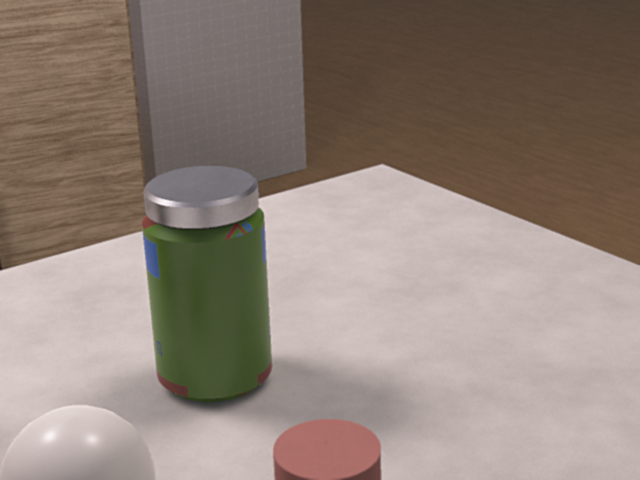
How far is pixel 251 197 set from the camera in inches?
22.55

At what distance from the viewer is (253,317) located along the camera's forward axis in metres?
0.591

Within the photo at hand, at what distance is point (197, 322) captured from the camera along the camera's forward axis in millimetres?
579

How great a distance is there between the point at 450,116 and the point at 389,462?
3.022m

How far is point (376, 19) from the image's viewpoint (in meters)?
4.870

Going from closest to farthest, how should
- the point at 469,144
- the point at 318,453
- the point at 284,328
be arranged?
1. the point at 318,453
2. the point at 284,328
3. the point at 469,144

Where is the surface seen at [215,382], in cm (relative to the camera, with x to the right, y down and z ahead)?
(-5.6, 7.6, 59.3)

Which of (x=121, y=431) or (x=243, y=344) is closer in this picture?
(x=121, y=431)

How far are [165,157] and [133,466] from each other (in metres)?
2.375

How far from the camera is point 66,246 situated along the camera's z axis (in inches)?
71.49

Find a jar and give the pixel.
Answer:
(207,282)

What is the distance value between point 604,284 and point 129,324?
0.306 meters

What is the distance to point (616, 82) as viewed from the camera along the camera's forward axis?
381.3 cm

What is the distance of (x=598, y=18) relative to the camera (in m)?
4.756

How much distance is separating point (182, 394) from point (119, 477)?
143mm

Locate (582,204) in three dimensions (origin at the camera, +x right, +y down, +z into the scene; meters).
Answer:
(0.656, -0.089, 2.781)

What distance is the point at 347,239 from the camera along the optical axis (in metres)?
0.806

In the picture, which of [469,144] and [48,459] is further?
[469,144]
